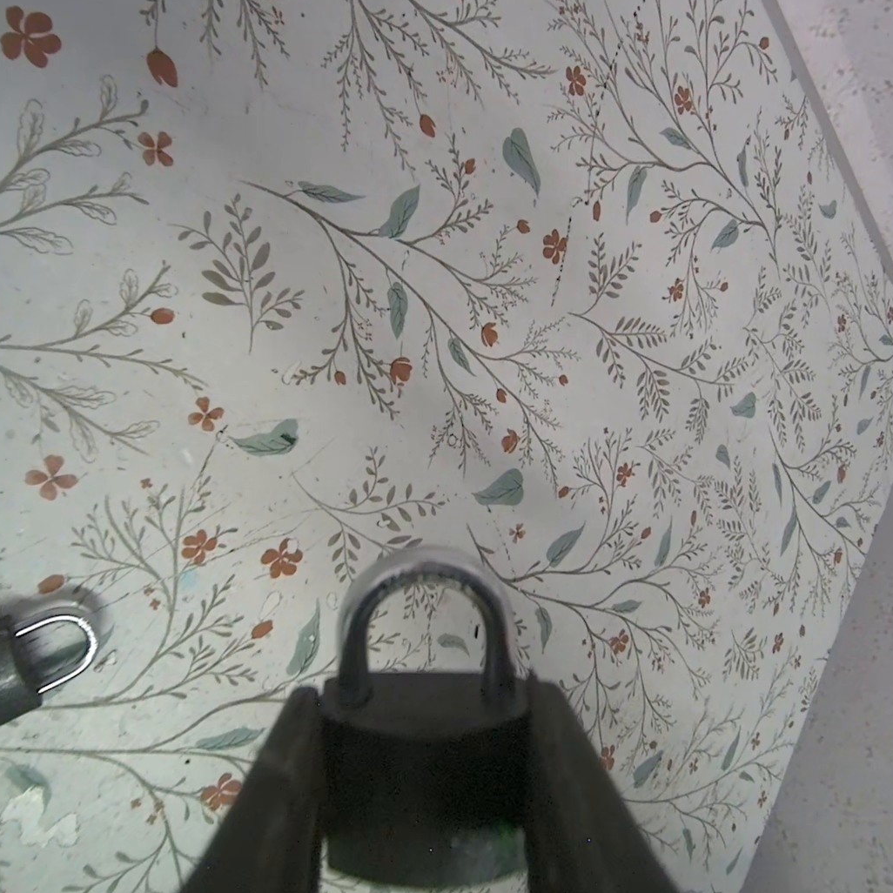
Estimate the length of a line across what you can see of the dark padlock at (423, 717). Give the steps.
Actual size ≈ 2.9 cm
Edges: (322, 720), (528, 714)
Size in the image = √((528 - 322)² + (720 - 714)²) = 206 px
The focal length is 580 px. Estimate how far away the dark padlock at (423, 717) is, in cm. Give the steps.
Distance = focal length × actual size / size in the image = 580 × 2.9 / 206 = 8.2 cm
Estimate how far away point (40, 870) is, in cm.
21.7
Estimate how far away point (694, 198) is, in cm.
37.2
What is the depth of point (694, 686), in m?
0.43
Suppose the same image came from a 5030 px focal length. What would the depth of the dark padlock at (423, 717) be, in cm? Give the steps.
Distance = focal length × actual size / size in the image = 5030 × 2.9 / 206 = 70.8 cm
